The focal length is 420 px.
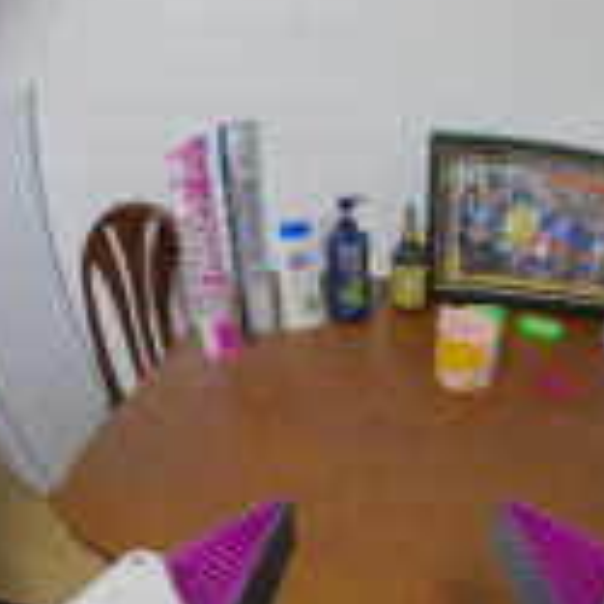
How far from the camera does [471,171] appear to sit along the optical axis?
774mm

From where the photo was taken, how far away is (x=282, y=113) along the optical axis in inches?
36.25

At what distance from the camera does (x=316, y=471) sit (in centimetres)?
52.2

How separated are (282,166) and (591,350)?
0.790 m

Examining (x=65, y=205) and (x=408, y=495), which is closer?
(x=408, y=495)

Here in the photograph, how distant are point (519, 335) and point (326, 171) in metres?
0.560

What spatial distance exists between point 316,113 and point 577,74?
579 millimetres

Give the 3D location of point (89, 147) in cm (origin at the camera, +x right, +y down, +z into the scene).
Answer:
(-71.1, -50.1, 115.7)

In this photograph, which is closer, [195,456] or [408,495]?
[408,495]

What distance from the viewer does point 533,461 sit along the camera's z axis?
467 mm

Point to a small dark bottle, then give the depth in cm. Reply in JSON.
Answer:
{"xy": [408, 268], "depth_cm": 78.7}

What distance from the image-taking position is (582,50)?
0.616 m

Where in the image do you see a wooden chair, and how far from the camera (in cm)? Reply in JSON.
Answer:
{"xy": [132, 287], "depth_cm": 122.6}

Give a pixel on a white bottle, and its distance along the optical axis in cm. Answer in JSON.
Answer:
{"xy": [297, 277], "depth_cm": 77.4}

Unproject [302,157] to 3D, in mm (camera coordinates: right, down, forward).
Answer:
(-12, -339, 954)

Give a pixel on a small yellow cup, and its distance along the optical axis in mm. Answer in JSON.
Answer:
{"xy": [466, 345], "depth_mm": 570}

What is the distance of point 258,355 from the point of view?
2.531 feet

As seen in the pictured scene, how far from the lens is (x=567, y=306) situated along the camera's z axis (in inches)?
30.22

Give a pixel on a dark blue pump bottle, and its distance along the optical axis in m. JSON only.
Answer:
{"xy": [350, 263], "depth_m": 0.765}

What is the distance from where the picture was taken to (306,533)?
17.19 inches

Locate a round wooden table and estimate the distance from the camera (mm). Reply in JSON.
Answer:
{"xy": [340, 461], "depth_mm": 530}

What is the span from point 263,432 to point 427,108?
71.0 cm

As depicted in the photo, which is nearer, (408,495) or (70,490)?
(408,495)
